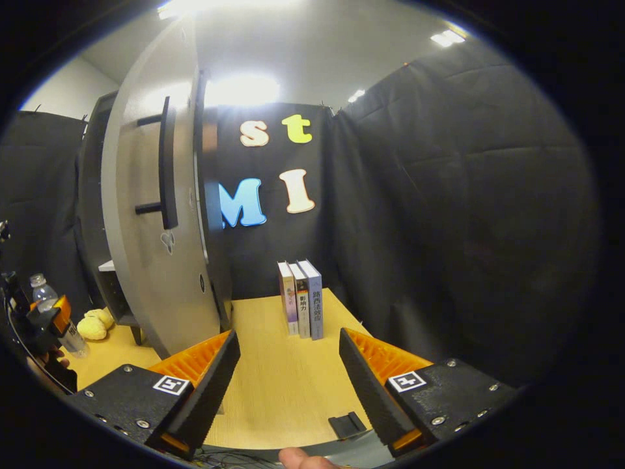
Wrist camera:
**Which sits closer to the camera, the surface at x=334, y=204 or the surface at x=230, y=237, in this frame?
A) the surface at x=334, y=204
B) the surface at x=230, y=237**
B) the surface at x=230, y=237

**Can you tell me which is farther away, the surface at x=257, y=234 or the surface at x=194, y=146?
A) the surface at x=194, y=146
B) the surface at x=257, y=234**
B) the surface at x=257, y=234

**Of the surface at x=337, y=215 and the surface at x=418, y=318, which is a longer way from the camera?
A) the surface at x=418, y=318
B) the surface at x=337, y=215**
B) the surface at x=337, y=215

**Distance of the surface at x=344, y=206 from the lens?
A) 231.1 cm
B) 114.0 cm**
B) 114.0 cm

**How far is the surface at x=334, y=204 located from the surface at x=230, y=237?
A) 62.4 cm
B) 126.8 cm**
A) 62.4 cm

